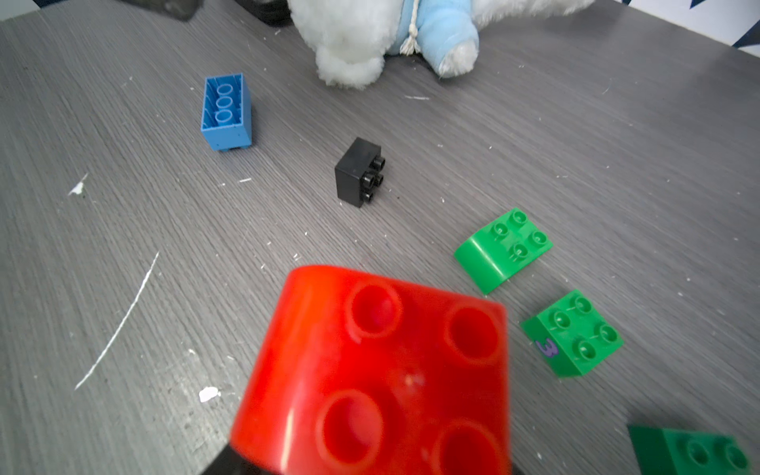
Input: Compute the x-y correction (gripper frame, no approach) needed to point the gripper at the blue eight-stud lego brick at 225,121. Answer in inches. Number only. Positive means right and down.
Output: -4.4, -2.8
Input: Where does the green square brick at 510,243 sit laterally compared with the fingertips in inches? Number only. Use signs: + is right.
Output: 3.4
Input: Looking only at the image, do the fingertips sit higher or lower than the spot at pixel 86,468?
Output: higher
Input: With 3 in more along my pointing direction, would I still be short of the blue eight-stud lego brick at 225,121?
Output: yes
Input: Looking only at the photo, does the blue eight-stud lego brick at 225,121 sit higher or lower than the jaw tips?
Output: higher
